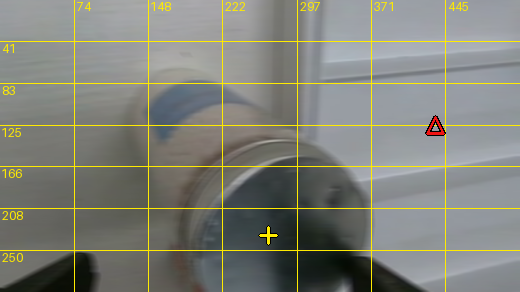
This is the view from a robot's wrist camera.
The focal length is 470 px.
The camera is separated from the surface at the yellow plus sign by 5 inches.
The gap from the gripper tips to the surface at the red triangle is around 9 inches.
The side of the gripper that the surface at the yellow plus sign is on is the right.
